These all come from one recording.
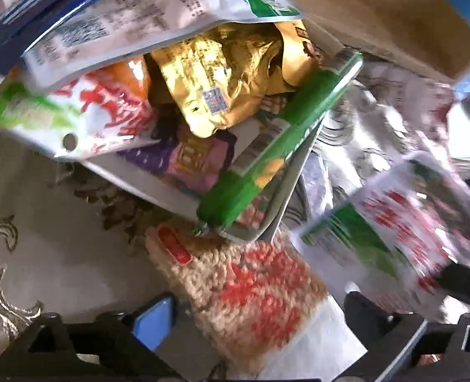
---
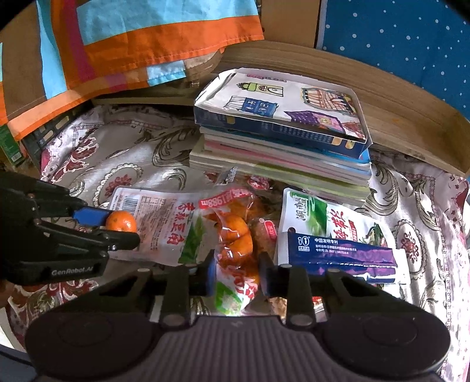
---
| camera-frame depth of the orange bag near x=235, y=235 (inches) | 6.2 |
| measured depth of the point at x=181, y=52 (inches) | 8.0 |
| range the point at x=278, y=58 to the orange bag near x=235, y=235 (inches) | 11.8 |
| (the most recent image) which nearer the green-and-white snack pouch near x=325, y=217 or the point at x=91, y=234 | point at x=91, y=234 |
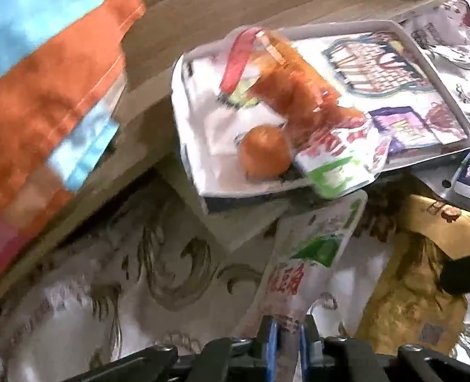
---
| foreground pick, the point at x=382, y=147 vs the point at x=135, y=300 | point at x=382, y=147 |
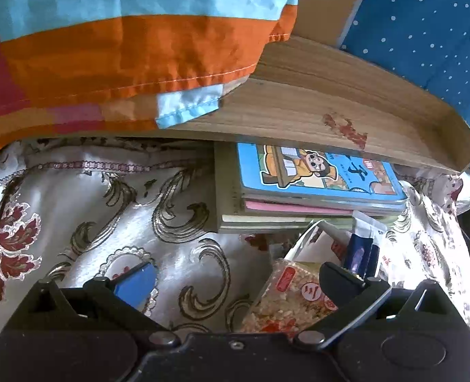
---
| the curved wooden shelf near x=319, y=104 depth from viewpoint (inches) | 11.9 |
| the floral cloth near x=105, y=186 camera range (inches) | 9.6 |
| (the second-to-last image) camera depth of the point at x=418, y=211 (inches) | 7.1 |
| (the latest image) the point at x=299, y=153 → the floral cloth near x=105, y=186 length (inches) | 8.2 |
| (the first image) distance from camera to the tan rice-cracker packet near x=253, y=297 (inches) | 5.9 |
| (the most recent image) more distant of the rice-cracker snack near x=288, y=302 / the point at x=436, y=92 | point at x=436, y=92 |
